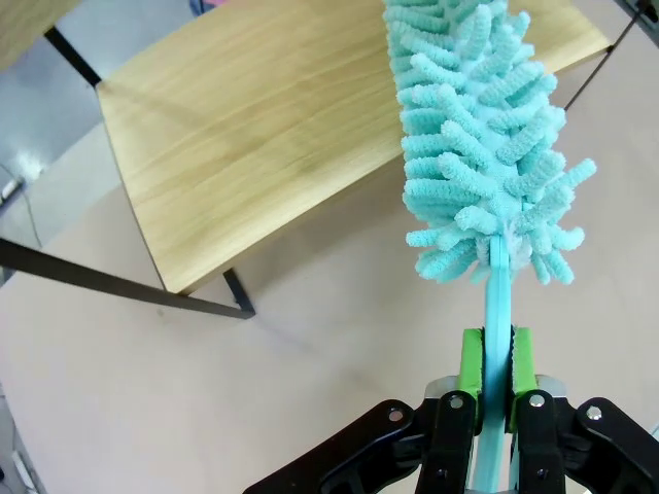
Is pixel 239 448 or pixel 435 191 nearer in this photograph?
pixel 435 191

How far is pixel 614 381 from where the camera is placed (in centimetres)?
39.4

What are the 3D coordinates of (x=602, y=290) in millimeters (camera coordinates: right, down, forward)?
(368, 34, 424)

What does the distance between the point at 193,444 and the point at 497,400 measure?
275 millimetres

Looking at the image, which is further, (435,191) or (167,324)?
(167,324)

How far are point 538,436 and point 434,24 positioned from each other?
182 mm

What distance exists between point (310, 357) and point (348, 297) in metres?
0.067

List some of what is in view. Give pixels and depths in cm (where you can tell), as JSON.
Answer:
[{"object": "teal duster", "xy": [476, 134], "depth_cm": 14.1}, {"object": "shelf", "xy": [257, 134]}]

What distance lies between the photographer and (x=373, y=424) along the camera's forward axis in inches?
4.15

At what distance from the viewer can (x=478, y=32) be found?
0.462ft

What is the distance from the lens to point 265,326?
33.1 cm

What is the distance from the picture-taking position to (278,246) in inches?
13.86

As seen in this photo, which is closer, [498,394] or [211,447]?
[498,394]

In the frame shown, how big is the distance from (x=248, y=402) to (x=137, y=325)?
0.125m

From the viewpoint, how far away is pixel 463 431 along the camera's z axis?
0.094 meters

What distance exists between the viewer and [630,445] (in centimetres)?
7.7

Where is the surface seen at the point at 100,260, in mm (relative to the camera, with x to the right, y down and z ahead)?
(-231, -5, 314)

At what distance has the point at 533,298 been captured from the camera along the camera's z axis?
0.397 m
